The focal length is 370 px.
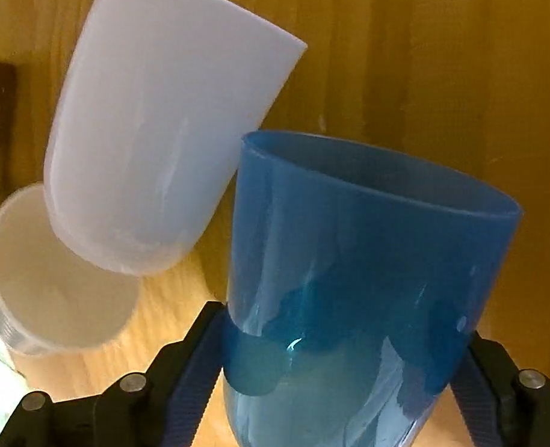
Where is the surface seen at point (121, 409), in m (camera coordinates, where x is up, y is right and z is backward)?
(-0.039, -0.034, -0.067)

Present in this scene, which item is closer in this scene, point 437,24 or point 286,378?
point 286,378

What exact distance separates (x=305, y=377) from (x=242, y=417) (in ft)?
0.109

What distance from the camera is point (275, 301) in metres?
0.074

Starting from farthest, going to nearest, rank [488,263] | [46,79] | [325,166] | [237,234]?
[46,79]
[325,166]
[237,234]
[488,263]

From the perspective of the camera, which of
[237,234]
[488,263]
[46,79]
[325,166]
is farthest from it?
[46,79]

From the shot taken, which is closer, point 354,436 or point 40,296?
point 354,436

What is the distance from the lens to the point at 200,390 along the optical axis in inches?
3.47

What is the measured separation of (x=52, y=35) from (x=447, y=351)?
0.689ft

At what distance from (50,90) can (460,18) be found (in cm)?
18.4

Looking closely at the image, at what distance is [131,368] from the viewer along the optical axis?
19.0cm

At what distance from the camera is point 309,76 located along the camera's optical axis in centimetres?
11.7

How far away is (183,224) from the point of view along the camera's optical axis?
0.109 meters

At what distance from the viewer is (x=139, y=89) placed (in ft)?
0.260

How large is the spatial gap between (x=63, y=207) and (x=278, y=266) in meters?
0.072

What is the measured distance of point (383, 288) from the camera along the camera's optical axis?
0.205 feet

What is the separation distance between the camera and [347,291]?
0.212 feet

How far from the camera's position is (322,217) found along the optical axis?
0.207 ft

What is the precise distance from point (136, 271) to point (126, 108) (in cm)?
5.3

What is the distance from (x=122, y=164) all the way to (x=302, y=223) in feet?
0.174

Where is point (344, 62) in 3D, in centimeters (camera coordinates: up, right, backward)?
(5.3, 2.2, -11.2)

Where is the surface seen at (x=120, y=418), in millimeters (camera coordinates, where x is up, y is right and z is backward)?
(-40, -33, -64)
